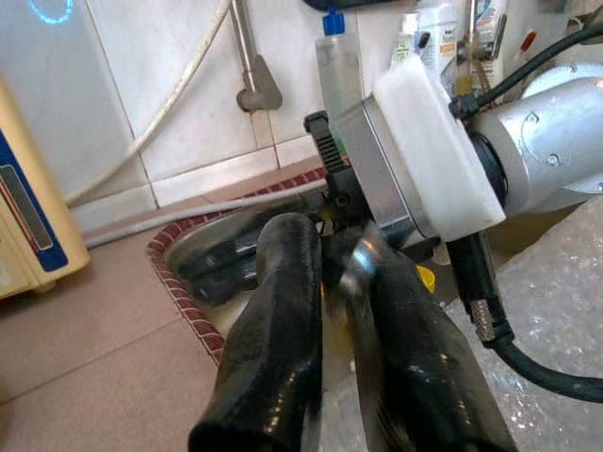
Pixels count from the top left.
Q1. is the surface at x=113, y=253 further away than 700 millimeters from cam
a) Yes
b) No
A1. b

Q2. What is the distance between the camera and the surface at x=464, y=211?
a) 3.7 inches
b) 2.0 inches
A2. a

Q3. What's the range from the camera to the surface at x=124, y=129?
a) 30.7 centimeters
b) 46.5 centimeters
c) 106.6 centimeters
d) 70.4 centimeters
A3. b

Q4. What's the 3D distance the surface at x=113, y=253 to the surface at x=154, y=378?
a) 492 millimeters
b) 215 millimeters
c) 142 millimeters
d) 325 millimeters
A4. b

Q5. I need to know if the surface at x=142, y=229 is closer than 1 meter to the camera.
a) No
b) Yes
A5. b

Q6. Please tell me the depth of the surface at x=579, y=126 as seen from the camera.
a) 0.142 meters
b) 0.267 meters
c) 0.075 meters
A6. a

